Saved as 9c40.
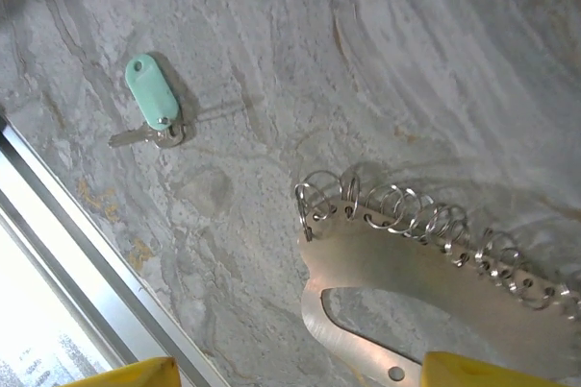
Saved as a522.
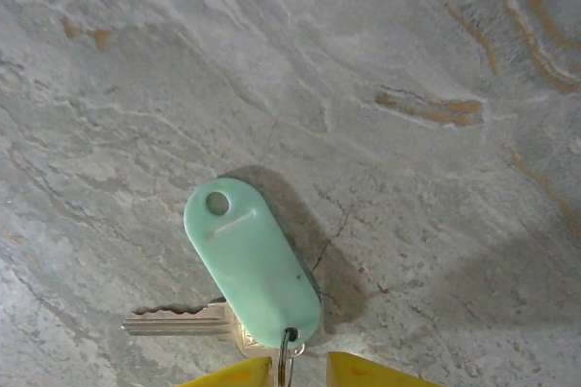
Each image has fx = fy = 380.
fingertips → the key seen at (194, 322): 0.035 m
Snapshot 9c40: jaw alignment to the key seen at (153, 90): 0.084 m to the left, then 0.053 m up
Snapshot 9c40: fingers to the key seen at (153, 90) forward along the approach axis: 0.164 m
